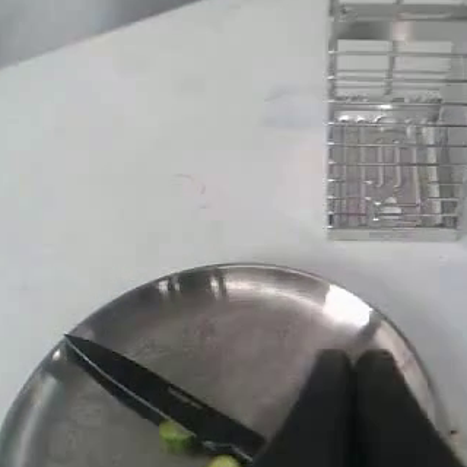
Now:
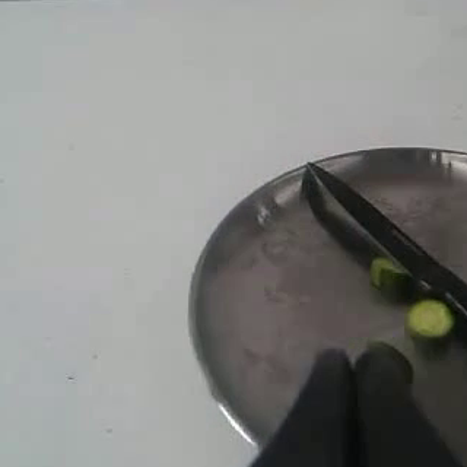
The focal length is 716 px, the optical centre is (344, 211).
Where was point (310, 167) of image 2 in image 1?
[69, 341]
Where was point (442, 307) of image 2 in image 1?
[230, 460]
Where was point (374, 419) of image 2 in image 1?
on the gripper
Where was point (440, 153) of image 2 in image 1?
[195, 274]
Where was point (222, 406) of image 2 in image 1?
out of view
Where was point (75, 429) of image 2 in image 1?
out of view
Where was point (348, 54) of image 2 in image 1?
[74, 148]
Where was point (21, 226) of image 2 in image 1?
out of view
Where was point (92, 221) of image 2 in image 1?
out of view
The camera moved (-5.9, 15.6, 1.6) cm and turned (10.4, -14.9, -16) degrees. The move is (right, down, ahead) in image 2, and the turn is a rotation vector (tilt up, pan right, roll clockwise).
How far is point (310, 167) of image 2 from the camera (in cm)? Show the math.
In image 1: (69, 341)
Lens distortion: small
Corrected for the turn = (69, 341) rotated by (-10.4, 14.9, 16) degrees = (217, 411)
Shift in y = 411 - 167 = 244 px
Pixels from centre = 411 - 211 = 200 px
Depth = (focal length * move down - pixels from centre * move ahead) / shift = (716 * 15.6 - 200 * 1.6) / 244 = (11169.6 - 320) / 244 = 10849.6 / 244 = 44.5 cm
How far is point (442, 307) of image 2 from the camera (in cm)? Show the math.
In image 1: (230, 460)
Lens distortion: small
Corrected for the turn = (230, 460) rotated by (-10.4, 14.9, 16) degrees = (327, 590)
Shift in y = 590 - 307 = 283 px
Pixels from centre = 590 - 211 = 379 px
Depth = (focal length * move down - pixels from centre * move ahead) / shift = (716 * 15.6 - 379 * 1.6) / 283 = (11169.6 - 606.4) / 283 = 10563.2 / 283 = 37.3 cm
